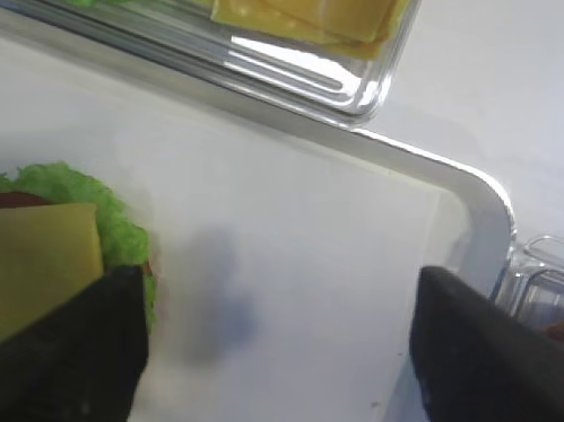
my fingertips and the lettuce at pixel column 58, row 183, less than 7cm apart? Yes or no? No.
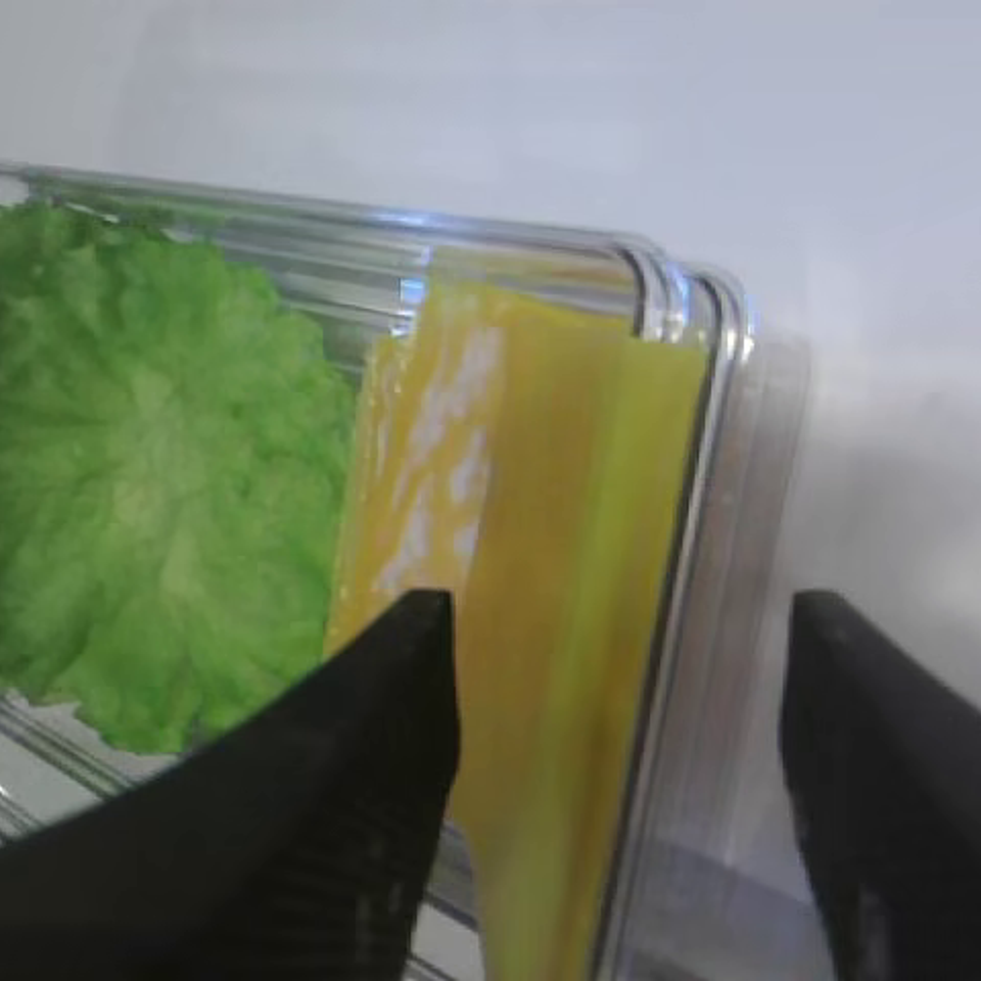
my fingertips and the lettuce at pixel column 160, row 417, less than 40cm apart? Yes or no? Yes.
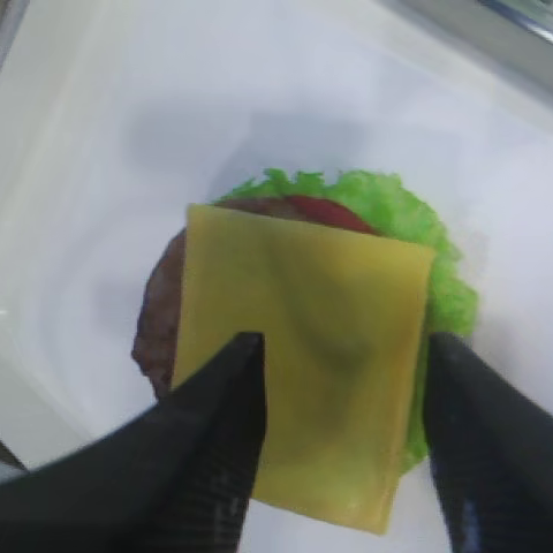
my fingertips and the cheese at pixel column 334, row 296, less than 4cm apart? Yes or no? No.
